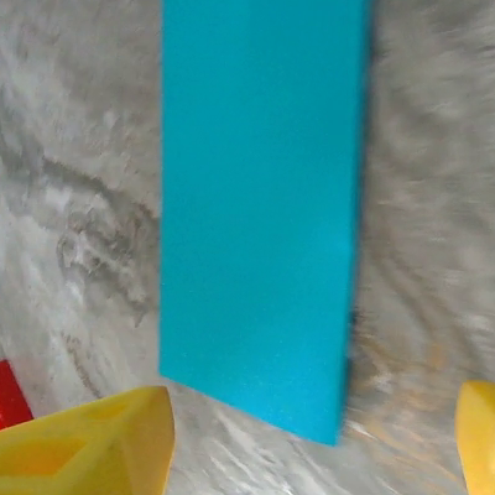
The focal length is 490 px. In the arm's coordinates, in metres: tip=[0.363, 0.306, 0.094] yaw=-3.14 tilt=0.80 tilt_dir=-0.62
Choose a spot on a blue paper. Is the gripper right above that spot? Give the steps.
Blue paper: at (265, 4)
Spot straight below the gripper: (466, 333)
Gap right in the picture ≈ -0.070 m
Gap up in the picture ≈ 0.118 m
Picture right, in the arm's axes = (cos(yaw), sin(yaw)) = (cos(-3.14), sin(-3.14)) = (-1.000, -0.002)
Picture up, in the arm's axes = (-sin(yaw), cos(yaw)) = (0.002, -1.000)
Move = gap right × picture right + gap up × picture up = -0.070 × (-1.000, -0.002) + 0.118 × (0.002, -1.000) = (0.070, -0.118) m
Goal = tip + move = (0.363, 0.306) + (0.070, -0.118) = (0.433, 0.188) m
Length of the move = √(0.070² + (-0.118)²) = 0.137 m
Lined up (within 0.02 m)? 0.137 ≥ 0.02, so no
